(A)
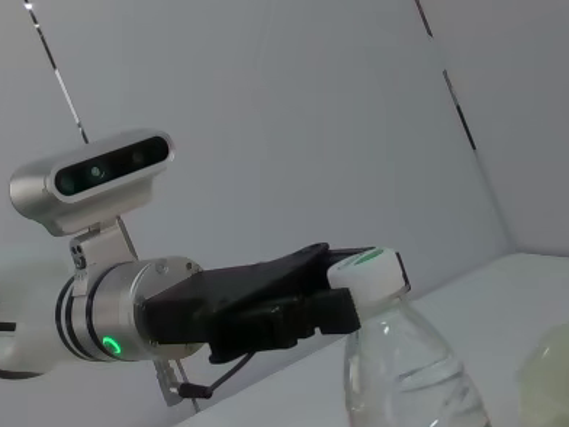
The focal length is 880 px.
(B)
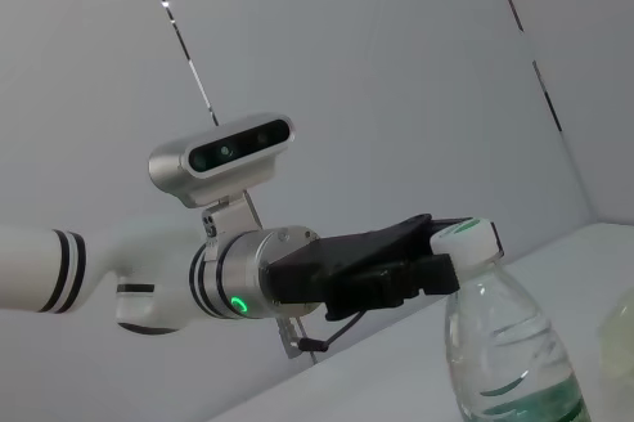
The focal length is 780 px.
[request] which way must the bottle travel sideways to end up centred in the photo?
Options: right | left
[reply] left
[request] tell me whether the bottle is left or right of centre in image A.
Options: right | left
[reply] right
